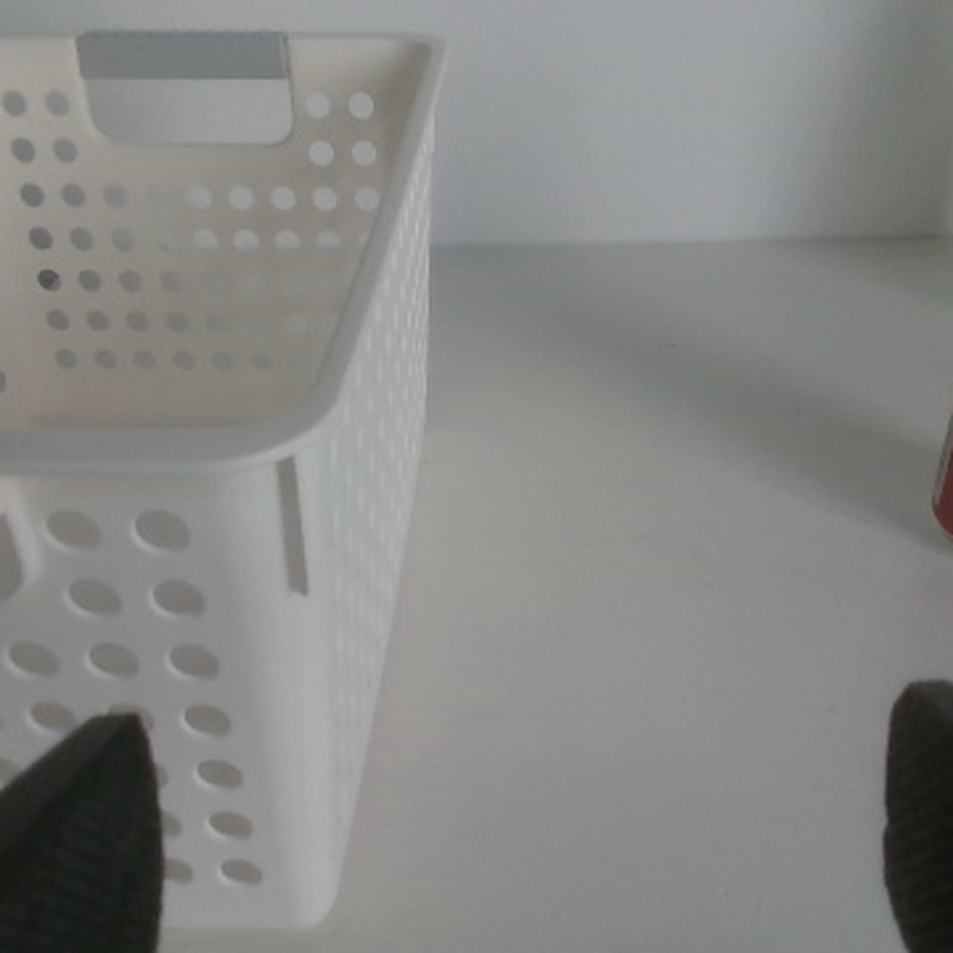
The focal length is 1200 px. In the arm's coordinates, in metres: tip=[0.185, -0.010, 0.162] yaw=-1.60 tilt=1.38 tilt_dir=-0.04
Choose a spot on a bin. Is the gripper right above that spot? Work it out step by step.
Bin: pixel (48, 477)
Spot straight below the gripper: below the image
Gap right in the image ≈ -0.071 m
Gap up in the image ≈ 0.073 m
Image right, in the arm's axes = (cos(yaw), sin(yaw)) = (cos(-1.60), sin(-1.60)) = (-0.029, -1.000)
Image up, in the arm's axes = (-sin(yaw), cos(yaw)) = (1.000, -0.029)
Move = gap right × image right + gap up × image up = -0.071 × (-0.029, -1.000) + 0.073 × (1.000, -0.029) = (0.075, 0.069) m
Goal = tip + move = (0.185, -0.010) + (0.075, 0.069) = (0.260, 0.059) m
Distance to move = √(0.075² + 0.069²) = 0.102 m
Lined up (within 0.02 m)? 0.102 ≥ 0.02, so no
